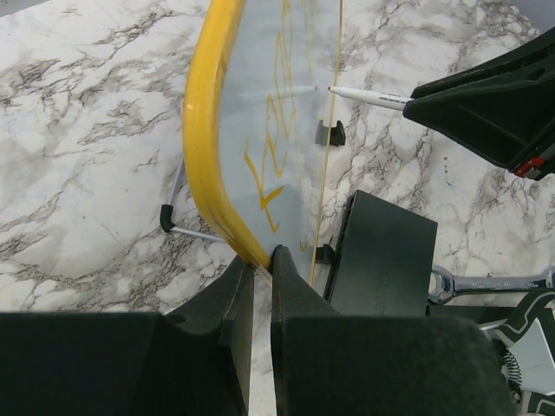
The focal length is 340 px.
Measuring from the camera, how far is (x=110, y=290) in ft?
0.961

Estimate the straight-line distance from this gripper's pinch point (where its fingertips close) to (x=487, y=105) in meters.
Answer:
0.176

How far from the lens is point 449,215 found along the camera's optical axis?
41.0 centimetres

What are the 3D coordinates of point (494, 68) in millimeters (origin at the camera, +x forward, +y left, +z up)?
(215, -137, 92)

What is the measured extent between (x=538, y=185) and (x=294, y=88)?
1.540 ft

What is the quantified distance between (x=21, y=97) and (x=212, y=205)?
35.6 cm

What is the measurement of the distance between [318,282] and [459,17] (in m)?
0.498

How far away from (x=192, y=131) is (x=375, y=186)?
1.157ft

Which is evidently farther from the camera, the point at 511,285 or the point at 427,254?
the point at 511,285

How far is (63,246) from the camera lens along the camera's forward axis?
0.964 ft

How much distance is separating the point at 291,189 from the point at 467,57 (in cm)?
49.6

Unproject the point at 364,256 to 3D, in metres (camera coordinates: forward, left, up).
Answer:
(0.337, -0.084, -0.043)

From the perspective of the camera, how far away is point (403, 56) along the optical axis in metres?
0.477

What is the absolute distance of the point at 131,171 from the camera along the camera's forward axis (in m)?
0.329

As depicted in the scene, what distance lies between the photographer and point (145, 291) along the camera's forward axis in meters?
0.300

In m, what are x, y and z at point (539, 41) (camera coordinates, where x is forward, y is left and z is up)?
(0.202, -0.155, 0.103)

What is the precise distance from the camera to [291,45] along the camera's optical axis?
140mm

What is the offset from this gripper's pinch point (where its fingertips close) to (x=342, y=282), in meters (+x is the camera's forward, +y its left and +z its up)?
(0.173, -0.065, -0.048)

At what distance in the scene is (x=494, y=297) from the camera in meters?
0.388

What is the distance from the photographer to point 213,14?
0.072m

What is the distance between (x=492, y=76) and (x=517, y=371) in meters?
0.260

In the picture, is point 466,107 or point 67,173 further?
point 67,173

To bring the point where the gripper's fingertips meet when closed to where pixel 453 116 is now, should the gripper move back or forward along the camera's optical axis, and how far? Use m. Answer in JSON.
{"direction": "forward", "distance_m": 0.083}

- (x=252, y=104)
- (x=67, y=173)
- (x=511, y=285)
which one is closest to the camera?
(x=252, y=104)

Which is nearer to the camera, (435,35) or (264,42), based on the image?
(264,42)

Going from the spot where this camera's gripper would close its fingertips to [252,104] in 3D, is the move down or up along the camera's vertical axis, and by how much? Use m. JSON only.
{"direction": "up", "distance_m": 0.050}

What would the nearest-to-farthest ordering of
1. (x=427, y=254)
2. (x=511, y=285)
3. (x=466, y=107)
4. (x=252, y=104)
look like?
(x=252, y=104)
(x=466, y=107)
(x=427, y=254)
(x=511, y=285)
